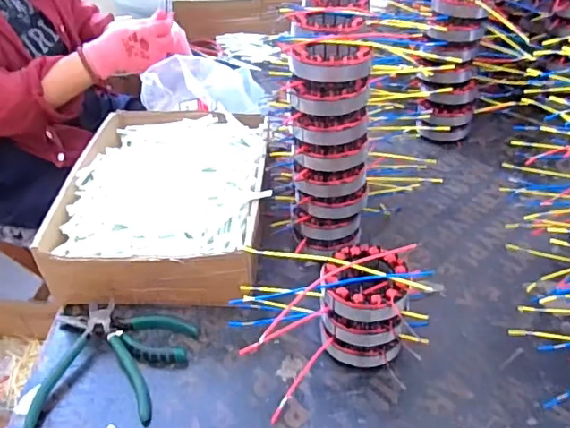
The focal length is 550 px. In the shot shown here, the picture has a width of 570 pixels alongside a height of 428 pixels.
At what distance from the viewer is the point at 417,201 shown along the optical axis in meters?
0.784

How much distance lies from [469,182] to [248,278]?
0.391 metres

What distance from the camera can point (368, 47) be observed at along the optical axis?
57.4cm

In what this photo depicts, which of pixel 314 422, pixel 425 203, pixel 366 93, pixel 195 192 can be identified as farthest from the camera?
pixel 425 203

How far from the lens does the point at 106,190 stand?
68.1 centimetres

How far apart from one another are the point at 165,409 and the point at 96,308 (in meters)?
0.145

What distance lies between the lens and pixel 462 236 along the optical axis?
0.730 metres

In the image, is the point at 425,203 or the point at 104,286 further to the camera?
the point at 425,203

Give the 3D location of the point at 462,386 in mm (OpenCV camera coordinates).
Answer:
(177, 172, 547)

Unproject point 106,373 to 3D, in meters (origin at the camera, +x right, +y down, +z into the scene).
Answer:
(-0.186, 0.166, 0.571)

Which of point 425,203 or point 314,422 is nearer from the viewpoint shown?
point 314,422

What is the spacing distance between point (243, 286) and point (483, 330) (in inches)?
10.55

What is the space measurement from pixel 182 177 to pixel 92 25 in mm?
606

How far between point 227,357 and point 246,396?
0.174ft

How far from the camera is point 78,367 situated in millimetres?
578

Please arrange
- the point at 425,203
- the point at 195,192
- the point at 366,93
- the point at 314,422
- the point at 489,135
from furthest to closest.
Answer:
the point at 489,135 > the point at 425,203 > the point at 195,192 > the point at 366,93 > the point at 314,422

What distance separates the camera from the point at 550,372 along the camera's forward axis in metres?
0.556

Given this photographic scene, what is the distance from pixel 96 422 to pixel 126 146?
399mm

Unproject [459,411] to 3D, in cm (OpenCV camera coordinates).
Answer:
(16.7, 18.9, 52.4)

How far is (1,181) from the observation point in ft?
3.354

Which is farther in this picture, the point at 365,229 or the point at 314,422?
the point at 365,229

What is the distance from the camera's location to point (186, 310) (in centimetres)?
64.1

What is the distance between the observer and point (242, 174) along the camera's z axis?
0.709m
